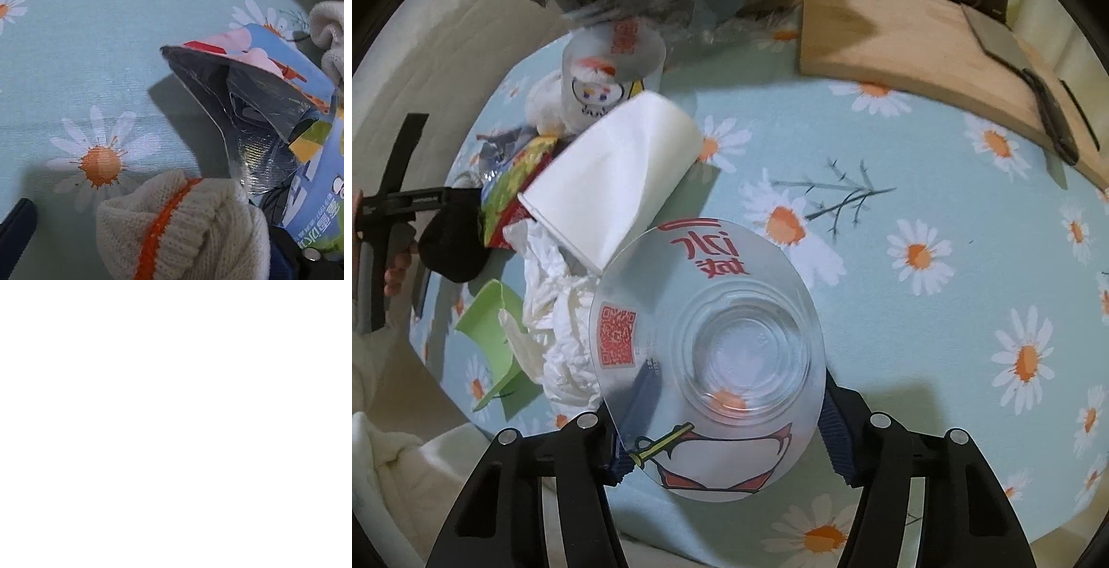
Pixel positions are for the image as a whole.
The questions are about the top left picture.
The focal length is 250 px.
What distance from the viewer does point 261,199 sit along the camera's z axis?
131 millimetres

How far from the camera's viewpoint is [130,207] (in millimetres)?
89

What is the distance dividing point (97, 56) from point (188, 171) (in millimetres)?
76

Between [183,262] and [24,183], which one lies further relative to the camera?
[24,183]

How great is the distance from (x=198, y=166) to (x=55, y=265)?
0.296 ft

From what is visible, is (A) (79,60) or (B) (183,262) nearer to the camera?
(B) (183,262)

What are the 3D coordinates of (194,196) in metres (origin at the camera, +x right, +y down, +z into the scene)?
(0.008, 0.019, 0.083)

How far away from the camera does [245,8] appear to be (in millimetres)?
144

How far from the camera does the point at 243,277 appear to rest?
2.62 inches

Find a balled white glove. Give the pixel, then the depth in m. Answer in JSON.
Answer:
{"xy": [183, 257], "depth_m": 0.075}

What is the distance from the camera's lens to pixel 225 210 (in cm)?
7.7

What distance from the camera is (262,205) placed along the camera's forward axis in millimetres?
131

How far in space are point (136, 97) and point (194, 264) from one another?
0.271ft

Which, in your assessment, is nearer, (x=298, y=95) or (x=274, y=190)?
(x=298, y=95)

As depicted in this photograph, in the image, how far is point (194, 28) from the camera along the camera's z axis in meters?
0.133

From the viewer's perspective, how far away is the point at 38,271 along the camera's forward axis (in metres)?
0.101

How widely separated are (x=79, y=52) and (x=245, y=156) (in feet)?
0.333

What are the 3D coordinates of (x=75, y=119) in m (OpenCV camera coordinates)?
(-0.047, -0.010, 0.114)
